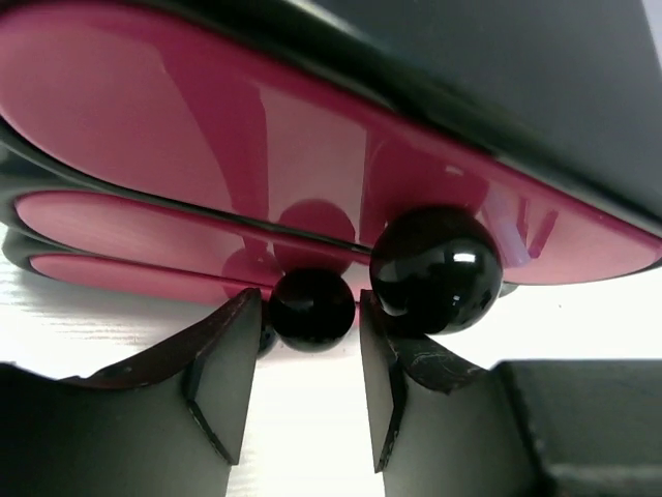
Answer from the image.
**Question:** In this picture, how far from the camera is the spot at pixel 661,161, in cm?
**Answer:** Close to 11.2cm.

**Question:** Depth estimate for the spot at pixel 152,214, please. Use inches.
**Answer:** Its depth is about 4.1in.

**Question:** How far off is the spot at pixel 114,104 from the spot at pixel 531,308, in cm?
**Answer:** Straight line: 39.9cm.

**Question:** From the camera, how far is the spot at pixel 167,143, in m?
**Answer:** About 0.073m from the camera.

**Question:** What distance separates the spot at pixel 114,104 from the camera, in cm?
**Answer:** 6.5cm.

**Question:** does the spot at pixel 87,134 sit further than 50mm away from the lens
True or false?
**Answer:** True.

